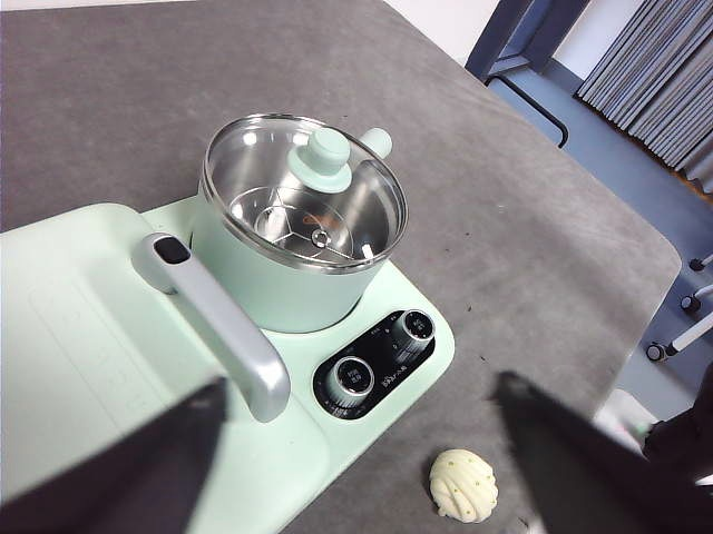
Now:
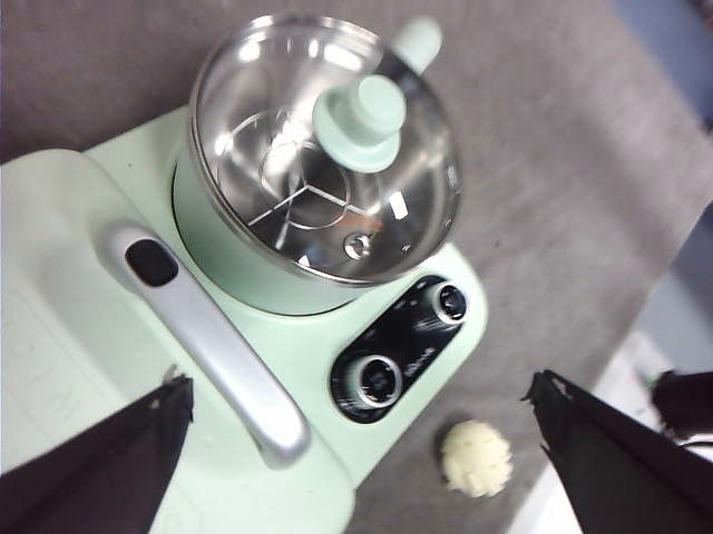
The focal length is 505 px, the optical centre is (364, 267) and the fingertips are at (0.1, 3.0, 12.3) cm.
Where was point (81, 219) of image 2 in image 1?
[123, 241]
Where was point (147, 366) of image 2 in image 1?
[165, 339]
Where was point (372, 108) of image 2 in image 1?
[325, 143]
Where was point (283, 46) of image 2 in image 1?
[269, 137]
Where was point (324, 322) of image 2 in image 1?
[312, 338]
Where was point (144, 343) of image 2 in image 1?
[164, 323]
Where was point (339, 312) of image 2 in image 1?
[324, 331]
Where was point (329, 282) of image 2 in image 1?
[303, 265]
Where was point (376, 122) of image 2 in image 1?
[329, 152]
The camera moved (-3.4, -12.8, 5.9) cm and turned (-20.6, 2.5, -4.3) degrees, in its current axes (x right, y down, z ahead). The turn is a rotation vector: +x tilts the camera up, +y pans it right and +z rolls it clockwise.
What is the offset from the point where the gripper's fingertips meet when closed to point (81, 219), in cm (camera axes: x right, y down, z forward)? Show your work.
Match in image 1: (123, 241)
Lens distortion: small
Without the rotation = (123, 241) rotated by (20.6, -2.5, 4.3) degrees = (80, 22)
Shift in y = 22 - 219 = -197 px
Pixels from centre = 22 - 267 = -245 px
Depth = (focal length * move down - pixels from centre * move ahead) / shift = (505 * (-12.8) - (-245) * 5.9) / (-197) = (-6464 - (-1445.5)) / (-197) = -5018.5 / (-197) = 25.5 cm
Right of the camera = (x - centre x) * depth / focal length = (81 - 364) * 25.5 / 505 = -14.3 cm
Down from the camera = (y - centre y) * depth / focal length = (219 - 267) * 25.5 / 505 = -2.4 cm
From the fingertips = (right, down, depth) - fingertips = (-14.3, -2.4, 25.5) - (0.1, 3.0, 12.3) = (-14.4, -5.4, 13.2) cm
Is that point where the fingertips would close? no
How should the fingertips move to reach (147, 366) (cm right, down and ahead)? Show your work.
Match in image 1: (165, 339)
Lens distortion: small
Without the rotation = (165, 339) rotated by (20.6, -2.5, 4.3) degrees = (137, 138)
Shift in y = 138 - 366 = -228 px
Pixels from centre = 138 - 267 = -129 px
Depth = (focal length * move down - pixels from centre * move ahead) / shift = (505 * (-12.8) - (-129) * 5.9) / (-228) = (-6464 - (-761.1)) / (-228) = -5702.9 / (-228) = 25.0 cm
Right of the camera = (x - centre x) * depth / focal length = (147 - 364) * 25.0 / 505 = -10.7 cm
Down from the camera = (y - centre y) * depth / focal length = (366 - 267) * 25.0 / 505 = 4.9 cm
From the fingertips = (right, down, depth) - fingertips = (-10.7, 4.9, 25.0) - (0.1, 3.0, 12.3) = (-10.8, 1.9, 12.7) cm
Is that point where the fingertips would close? no
